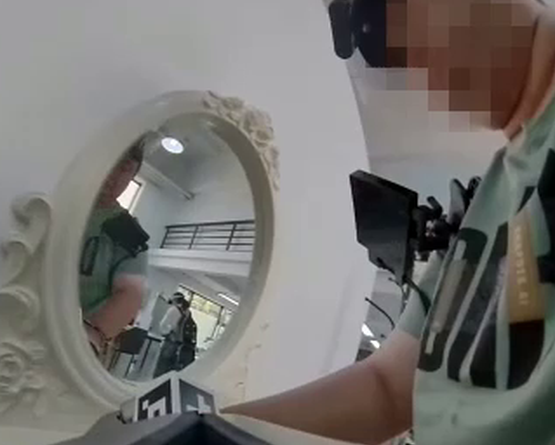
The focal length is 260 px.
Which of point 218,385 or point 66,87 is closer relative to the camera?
point 66,87

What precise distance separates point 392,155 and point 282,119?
565.8 centimetres

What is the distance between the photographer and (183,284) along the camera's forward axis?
515mm

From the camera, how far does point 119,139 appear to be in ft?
1.172

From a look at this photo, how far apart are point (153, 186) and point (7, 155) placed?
252 mm

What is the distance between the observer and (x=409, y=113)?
17.445 ft

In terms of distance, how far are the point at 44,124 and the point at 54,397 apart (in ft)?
1.343

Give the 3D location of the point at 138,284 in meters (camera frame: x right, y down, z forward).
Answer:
(-0.247, 0.105, 0.415)

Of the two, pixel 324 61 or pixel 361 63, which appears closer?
pixel 324 61

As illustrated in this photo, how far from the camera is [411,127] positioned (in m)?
5.430

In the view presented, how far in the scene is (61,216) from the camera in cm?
27.3

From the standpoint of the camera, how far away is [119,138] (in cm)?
35.7

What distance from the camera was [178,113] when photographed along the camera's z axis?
45.7cm

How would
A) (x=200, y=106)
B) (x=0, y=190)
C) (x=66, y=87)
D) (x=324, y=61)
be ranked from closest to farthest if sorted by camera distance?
(x=0, y=190)
(x=66, y=87)
(x=200, y=106)
(x=324, y=61)

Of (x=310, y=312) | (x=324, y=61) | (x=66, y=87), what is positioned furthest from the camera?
(x=324, y=61)

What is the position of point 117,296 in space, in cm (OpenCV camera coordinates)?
(-26.6, 11.8, 37.3)

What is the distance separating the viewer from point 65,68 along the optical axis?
308mm

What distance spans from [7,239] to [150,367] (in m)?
0.358

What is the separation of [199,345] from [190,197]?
1.119 feet

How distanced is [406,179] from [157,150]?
6303mm

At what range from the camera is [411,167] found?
576.0cm

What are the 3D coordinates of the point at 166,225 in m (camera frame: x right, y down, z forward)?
(-0.212, -0.001, 0.481)
